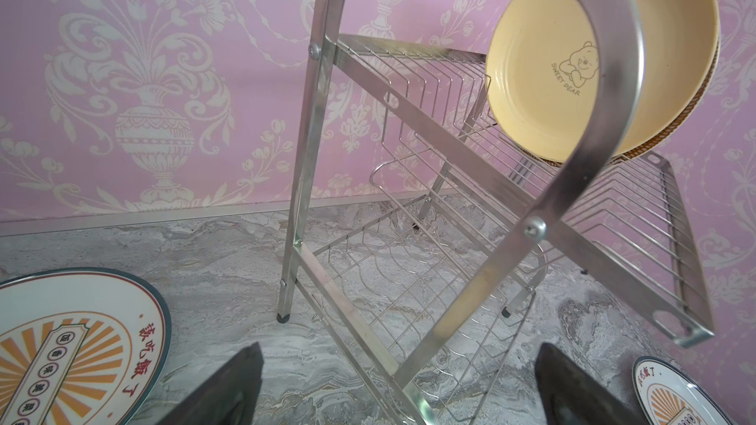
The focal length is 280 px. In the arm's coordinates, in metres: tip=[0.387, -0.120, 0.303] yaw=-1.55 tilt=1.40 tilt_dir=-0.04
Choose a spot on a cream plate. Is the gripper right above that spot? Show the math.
Cream plate: pixel (84, 322)
Spot straight below the gripper: below the image
Error right in the image: about -0.251 m
Error up in the image: about 0.118 m
Image right, in the arm's axes = (cos(yaw), sin(yaw)) = (cos(-1.55), sin(-1.55)) = (0.021, -1.000)
Image up, in the arm's axes = (-sin(yaw), cos(yaw)) = (1.000, 0.021)
Move = error right * image right + error up * image up = -0.251 * (0.021, -1.000) + 0.118 * (1.000, 0.021) = (0.113, 0.253) m
Target = tip + move = (0.387, -0.120) + (0.113, 0.253) = (0.500, 0.133) m
Length of the move = sqrt(0.113^2 + 0.253^2) = 0.277 m
Lined up (within 0.02 m)? 0.277 >= 0.02, so no
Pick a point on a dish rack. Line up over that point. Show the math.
Dish rack: pixel (419, 289)
Spot straight below the gripper: below the image
Error right in the image: about 0.146 m
Error up in the image: about 0.258 m
Image right, in the arm's axes = (cos(yaw), sin(yaw)) = (cos(-1.55), sin(-1.55)) = (0.021, -1.000)
Image up, in the arm's axes = (-sin(yaw), cos(yaw)) = (1.000, 0.021)
Move = error right * image right + error up * image up = 0.146 * (0.021, -1.000) + 0.258 * (1.000, 0.021) = (0.261, -0.141) m
Target = tip + move = (0.387, -0.120) + (0.261, -0.141) = (0.648, -0.261) m
Length of the move = sqrt(0.261^2 + (-0.141)^2) = 0.297 m
Already lined up (within 0.02 m)? 0.297 >= 0.02, so no
